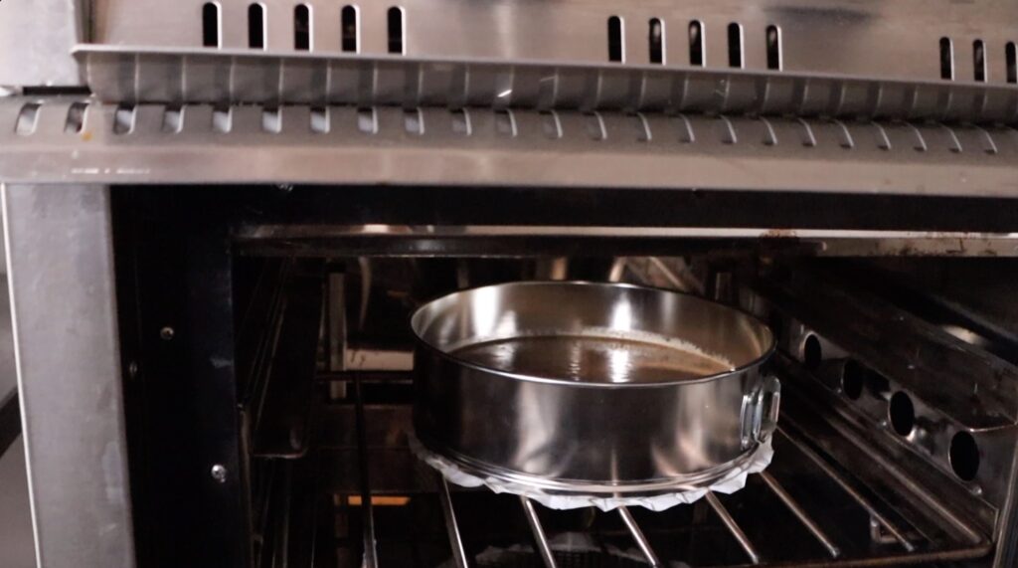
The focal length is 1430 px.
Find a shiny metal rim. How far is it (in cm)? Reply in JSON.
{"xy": [576, 384], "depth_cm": 90.6}
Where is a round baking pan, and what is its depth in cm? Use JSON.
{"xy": [592, 386], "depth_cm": 90.6}
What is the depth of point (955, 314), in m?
1.025
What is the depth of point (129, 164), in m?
0.724
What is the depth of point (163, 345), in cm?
79.2
